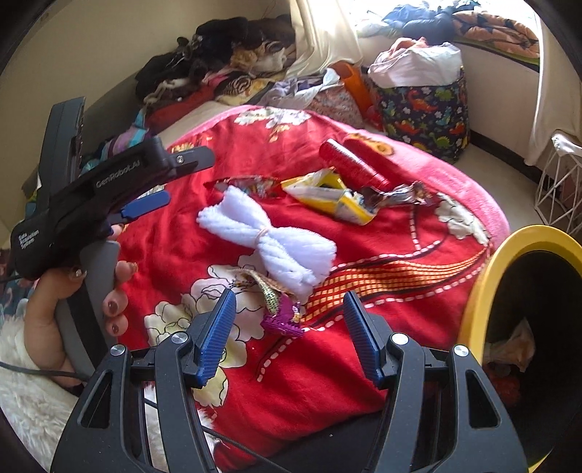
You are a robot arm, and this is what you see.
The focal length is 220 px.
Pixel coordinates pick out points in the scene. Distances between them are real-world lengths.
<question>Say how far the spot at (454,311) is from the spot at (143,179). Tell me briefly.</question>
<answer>Roughly 23.3cm in a straight line.</answer>
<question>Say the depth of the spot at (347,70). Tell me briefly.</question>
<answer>111.7cm from the camera.</answer>
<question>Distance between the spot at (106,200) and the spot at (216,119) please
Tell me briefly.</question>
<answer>Around 74.7cm, point to point.</answer>
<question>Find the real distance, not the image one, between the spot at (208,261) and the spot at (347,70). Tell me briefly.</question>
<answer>My estimate is 151.2cm.</answer>
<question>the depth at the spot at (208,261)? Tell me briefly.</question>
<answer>The camera is 22.7cm from the spot at (208,261).</answer>
